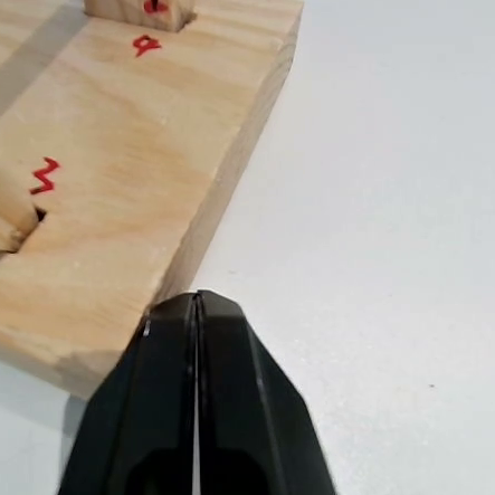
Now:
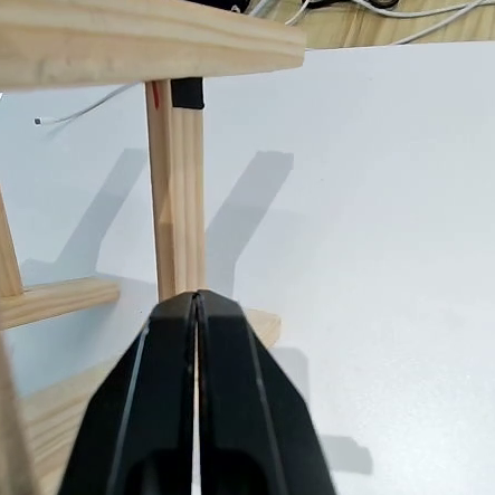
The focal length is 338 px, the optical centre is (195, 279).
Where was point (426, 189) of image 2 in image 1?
out of view
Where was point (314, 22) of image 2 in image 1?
out of view
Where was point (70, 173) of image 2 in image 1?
out of view
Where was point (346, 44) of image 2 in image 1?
out of view
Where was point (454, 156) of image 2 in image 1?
out of view
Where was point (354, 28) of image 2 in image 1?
out of view
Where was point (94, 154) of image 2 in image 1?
out of view
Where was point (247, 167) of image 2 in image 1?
out of view
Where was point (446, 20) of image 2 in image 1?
out of view
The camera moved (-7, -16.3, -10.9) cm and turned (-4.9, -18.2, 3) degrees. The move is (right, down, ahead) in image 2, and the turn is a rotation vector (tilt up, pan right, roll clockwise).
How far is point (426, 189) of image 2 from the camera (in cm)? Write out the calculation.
In image 1: out of view, so can't triangulate
Depth by eye ≈ 26.0 cm
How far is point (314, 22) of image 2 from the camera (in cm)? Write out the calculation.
In image 1: out of view, so can't triangulate
Depth by eye ≈ 37.2 cm
